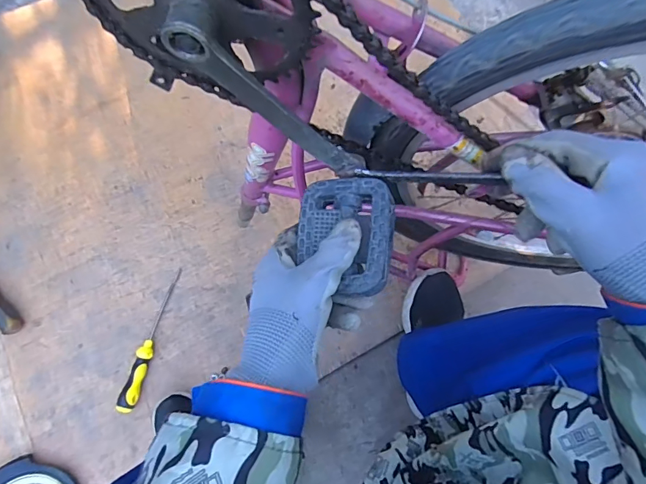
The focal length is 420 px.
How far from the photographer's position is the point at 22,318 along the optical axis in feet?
2.403

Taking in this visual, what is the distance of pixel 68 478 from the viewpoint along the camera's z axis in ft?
2.202

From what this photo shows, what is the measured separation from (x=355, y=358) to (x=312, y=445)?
16.3cm

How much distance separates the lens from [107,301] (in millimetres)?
755

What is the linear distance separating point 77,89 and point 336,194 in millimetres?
783

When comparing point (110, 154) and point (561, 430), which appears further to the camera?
point (110, 154)

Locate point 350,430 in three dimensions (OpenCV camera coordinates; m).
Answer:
(0.048, 0.328, 0.730)

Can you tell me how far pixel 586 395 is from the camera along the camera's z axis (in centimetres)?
32.0

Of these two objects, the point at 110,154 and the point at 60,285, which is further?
the point at 110,154

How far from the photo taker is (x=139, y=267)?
0.776m

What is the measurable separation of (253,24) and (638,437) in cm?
34.6

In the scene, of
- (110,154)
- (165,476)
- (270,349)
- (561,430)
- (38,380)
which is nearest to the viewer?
(165,476)

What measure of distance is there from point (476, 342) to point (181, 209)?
22.76 inches

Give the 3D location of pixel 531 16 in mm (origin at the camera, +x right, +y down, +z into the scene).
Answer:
(138, -150, 279)

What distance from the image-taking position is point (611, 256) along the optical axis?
24.3 cm

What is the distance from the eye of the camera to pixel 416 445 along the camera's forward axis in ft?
1.644

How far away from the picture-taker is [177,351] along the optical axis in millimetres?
740

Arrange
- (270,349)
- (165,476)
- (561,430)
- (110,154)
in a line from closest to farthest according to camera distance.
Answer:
1. (165,476)
2. (270,349)
3. (561,430)
4. (110,154)

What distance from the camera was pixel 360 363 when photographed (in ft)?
2.527

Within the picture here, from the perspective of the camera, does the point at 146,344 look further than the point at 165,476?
Yes

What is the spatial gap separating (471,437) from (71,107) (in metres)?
0.923

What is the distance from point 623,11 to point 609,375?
22.4 centimetres

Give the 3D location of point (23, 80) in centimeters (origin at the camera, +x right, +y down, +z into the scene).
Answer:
(-61.6, -33.3, 86.5)
